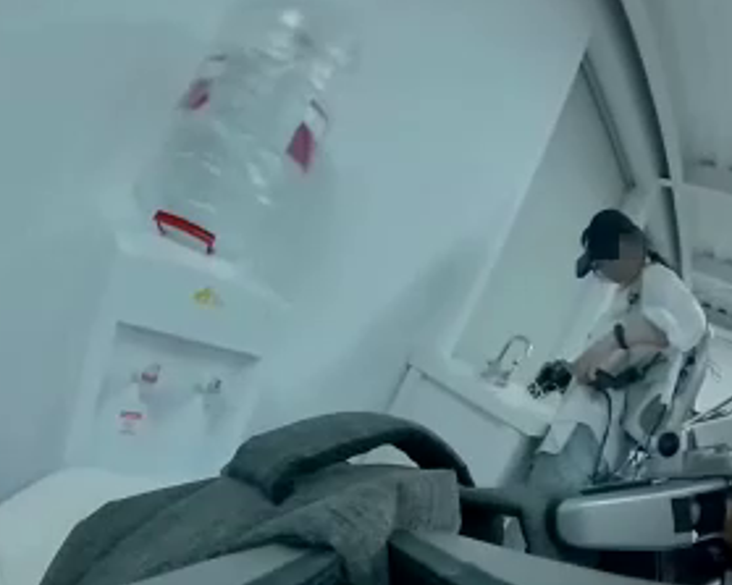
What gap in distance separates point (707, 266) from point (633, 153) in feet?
7.74

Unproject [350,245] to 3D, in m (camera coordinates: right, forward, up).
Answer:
(-0.045, 1.131, 0.136)

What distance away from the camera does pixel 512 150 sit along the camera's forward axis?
4.893 ft

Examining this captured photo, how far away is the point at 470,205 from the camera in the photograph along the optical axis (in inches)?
55.93

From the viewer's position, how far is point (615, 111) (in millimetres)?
2209

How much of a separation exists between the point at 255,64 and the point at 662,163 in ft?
10.81

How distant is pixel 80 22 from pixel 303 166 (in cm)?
53.9

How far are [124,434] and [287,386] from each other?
56.7cm

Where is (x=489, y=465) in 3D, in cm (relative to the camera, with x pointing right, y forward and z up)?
(37.8, 110.2, -52.5)

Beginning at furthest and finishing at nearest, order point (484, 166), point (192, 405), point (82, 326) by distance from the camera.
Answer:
point (484, 166), point (82, 326), point (192, 405)

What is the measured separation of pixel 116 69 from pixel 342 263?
72.4cm

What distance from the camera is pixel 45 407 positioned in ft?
2.36

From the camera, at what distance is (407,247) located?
4.188 feet

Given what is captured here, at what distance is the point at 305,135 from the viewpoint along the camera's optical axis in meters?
0.66

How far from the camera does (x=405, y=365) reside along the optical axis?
1.42 m

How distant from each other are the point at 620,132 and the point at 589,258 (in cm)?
175.0

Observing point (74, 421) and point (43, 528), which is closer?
point (43, 528)

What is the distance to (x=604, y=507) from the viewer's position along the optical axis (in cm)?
15.6

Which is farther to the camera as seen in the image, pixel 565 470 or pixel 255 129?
pixel 565 470

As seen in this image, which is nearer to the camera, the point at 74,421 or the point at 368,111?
the point at 74,421

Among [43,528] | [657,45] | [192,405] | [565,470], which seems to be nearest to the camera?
[43,528]

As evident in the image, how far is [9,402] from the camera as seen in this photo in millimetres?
666

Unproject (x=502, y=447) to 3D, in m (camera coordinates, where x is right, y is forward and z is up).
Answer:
(0.415, 1.098, -0.464)
